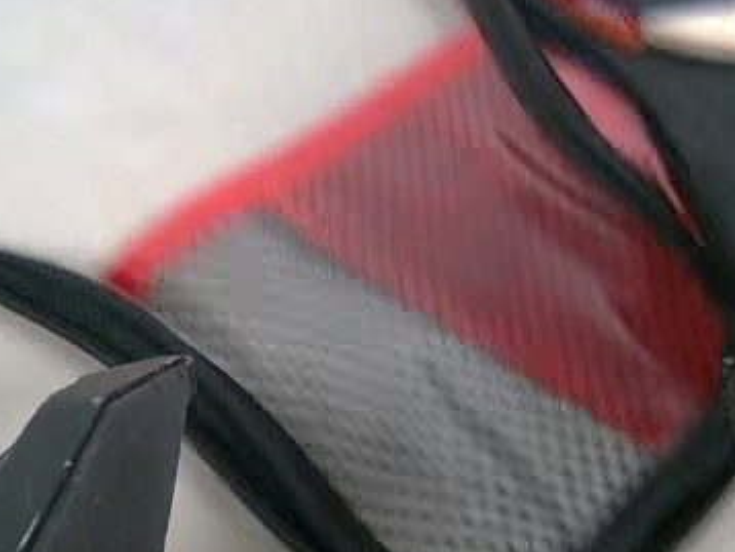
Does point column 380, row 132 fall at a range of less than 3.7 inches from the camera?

no

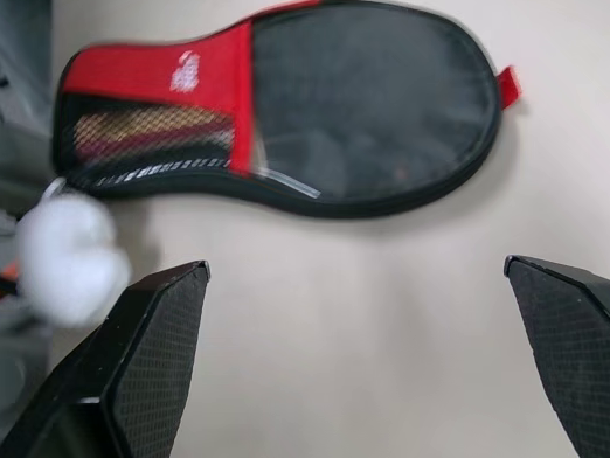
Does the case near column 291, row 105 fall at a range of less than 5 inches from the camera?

no

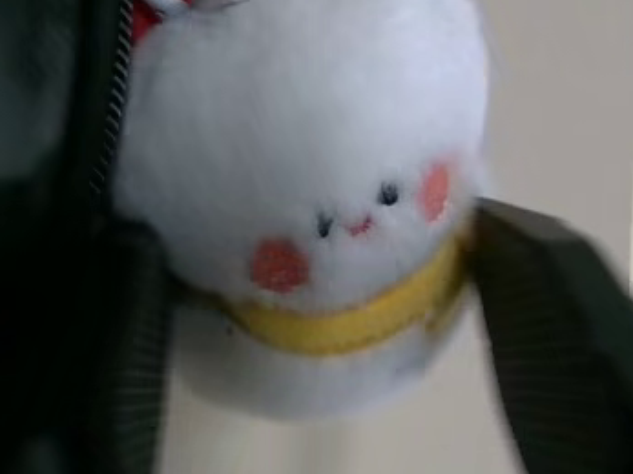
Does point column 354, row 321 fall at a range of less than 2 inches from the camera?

no

